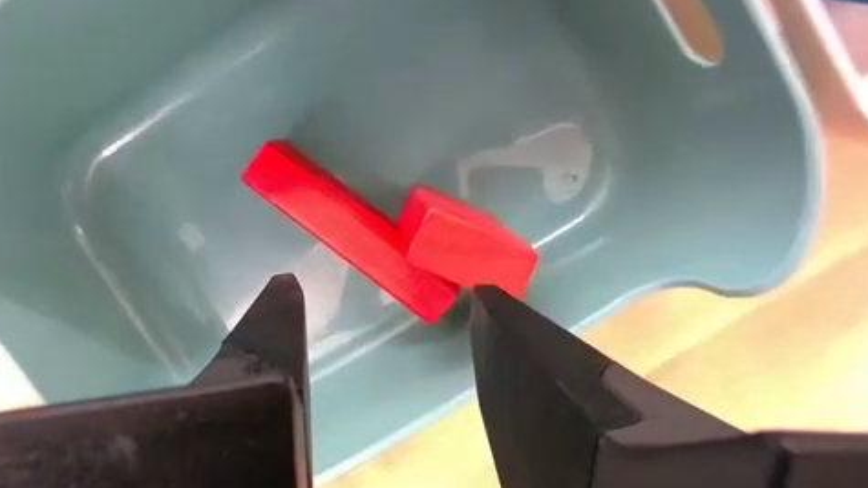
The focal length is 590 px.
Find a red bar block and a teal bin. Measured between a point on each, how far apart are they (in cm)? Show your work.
Red bar block: pixel (284, 178), depth: about 17.8 cm
Teal bin: pixel (410, 22), depth: about 19.5 cm
Offset in the image plane: about 6.5 cm
Depth offset = 19.5 - 17.8 = 1.7 cm
Total distance = sqrt(offset in the image plane^2 + depth offset^2) = sqrt(6.5^2 + 1.7^2) = 6.7 cm
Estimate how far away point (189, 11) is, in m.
0.17
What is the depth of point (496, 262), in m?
0.15
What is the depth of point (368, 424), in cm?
17.6
